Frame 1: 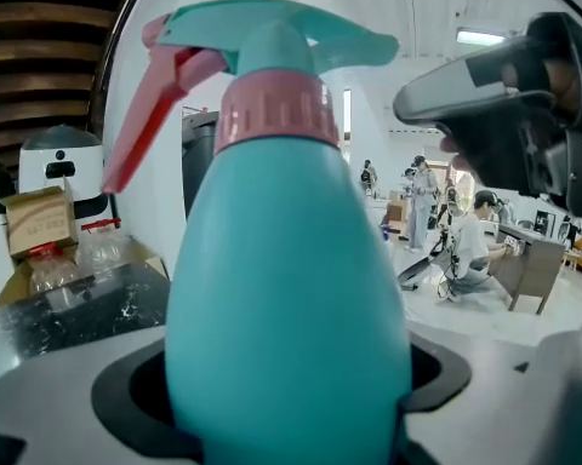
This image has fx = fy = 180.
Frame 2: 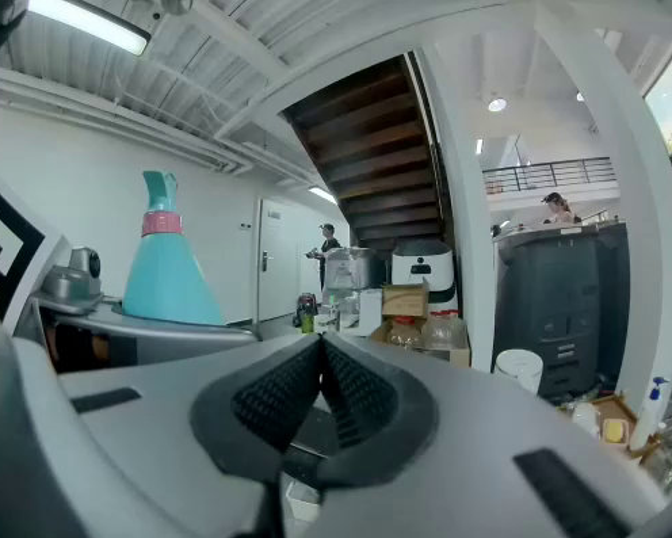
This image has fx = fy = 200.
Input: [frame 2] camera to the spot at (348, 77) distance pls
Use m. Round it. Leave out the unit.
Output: 1.35
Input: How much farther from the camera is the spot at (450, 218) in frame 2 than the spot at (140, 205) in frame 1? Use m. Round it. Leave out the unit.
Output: 1.80
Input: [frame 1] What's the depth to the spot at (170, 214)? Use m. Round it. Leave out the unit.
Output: 0.52
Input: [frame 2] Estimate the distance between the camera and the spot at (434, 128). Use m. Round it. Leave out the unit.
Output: 1.82
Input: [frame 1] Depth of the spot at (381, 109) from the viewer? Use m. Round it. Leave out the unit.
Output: 3.22
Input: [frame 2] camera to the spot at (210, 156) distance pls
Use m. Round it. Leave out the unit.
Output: 2.02
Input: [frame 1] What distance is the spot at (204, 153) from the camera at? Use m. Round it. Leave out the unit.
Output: 0.73
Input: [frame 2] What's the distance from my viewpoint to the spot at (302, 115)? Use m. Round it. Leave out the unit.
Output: 1.64
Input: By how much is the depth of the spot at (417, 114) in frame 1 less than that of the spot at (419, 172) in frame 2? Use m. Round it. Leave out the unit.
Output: 1.88
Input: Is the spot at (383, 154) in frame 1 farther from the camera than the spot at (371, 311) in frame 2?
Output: Yep
